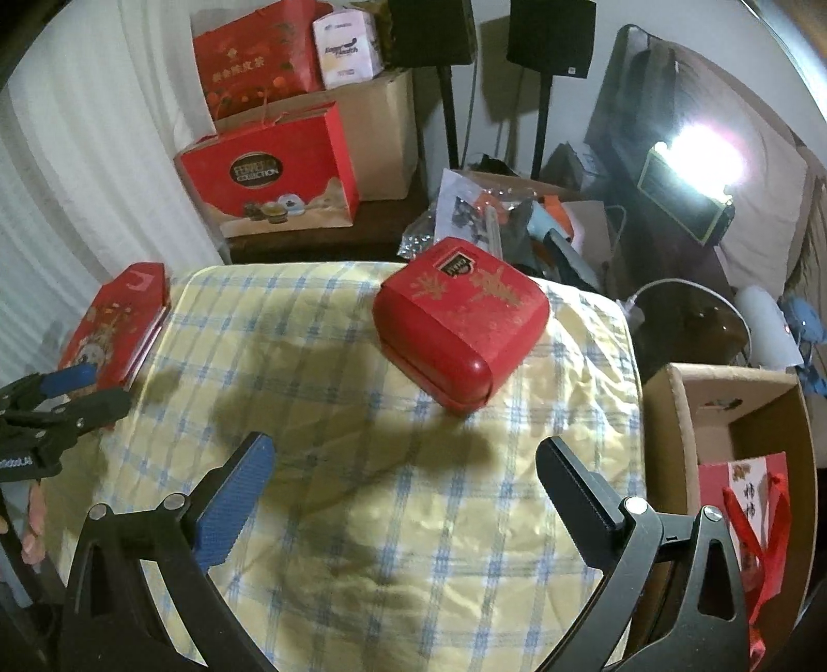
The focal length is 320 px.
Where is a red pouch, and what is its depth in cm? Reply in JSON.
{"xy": [458, 318], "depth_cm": 15.0}
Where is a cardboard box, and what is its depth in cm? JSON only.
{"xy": [377, 108], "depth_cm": 44.3}
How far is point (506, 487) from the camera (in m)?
0.159
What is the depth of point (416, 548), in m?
0.145
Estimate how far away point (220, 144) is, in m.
0.416
